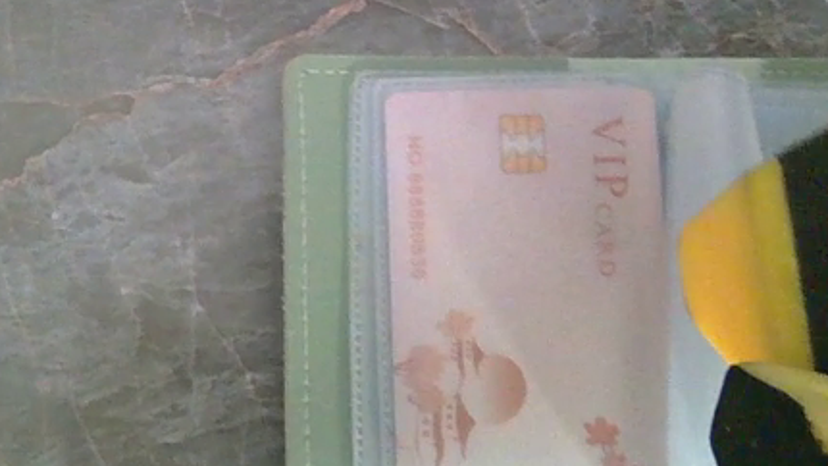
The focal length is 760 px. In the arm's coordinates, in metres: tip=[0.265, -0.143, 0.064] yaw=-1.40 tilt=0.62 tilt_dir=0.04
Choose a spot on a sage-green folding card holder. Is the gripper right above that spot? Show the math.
Sage-green folding card holder: pixel (314, 318)
Going straight down, the gripper lands at: (324, 350)
Gap right in the picture ~ -0.001 m
Gap up in the picture ~ 0.005 m
Picture right, in the arm's axes = (cos(yaw), sin(yaw)) = (cos(-1.40), sin(-1.40)) = (0.170, -0.985)
Picture up, in the arm's axes = (-sin(yaw), cos(yaw)) = (0.985, 0.170)
Move = gap right * picture right + gap up * picture up = -0.001 * (0.170, -0.985) + 0.005 * (0.985, 0.170) = (0.005, 0.002) m
Goal = tip + move = (0.265, -0.143) + (0.005, 0.002) = (0.270, -0.141) m
Distance to move = sqrt(0.005**2 + 0.002**2) = 0.005 m
Lined up (within 0.02 m)? 0.005 < 0.02, so yes
